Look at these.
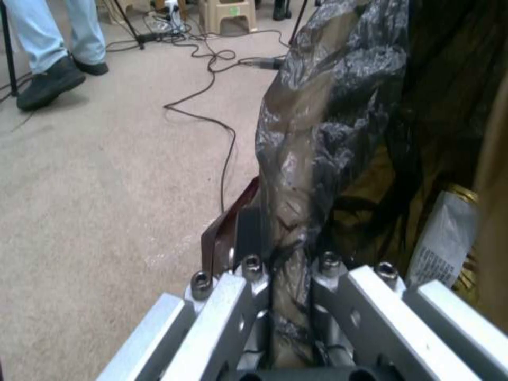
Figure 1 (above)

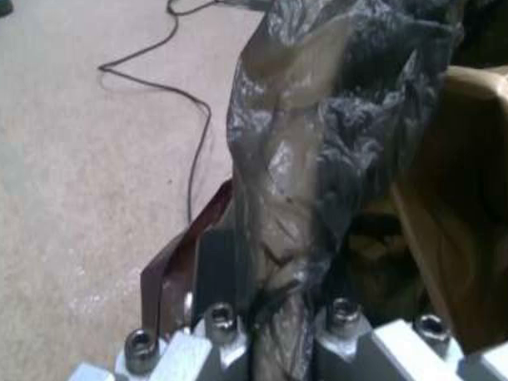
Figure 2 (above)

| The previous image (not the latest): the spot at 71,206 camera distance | 78.9 cm |
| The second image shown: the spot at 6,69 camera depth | 117.2 cm |
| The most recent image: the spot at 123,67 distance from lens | 121.6 cm |
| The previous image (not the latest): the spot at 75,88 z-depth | 133.4 cm |
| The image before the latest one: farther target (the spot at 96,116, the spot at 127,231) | The spot at 96,116 |
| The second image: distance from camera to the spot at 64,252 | 72.3 cm |
